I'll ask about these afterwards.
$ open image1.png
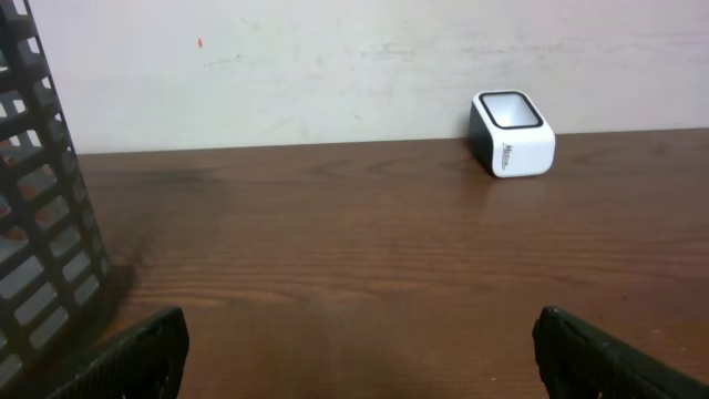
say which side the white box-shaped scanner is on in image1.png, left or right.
right

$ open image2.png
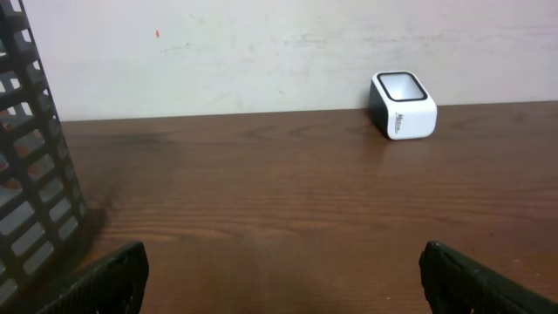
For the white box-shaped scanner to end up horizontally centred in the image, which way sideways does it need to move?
left

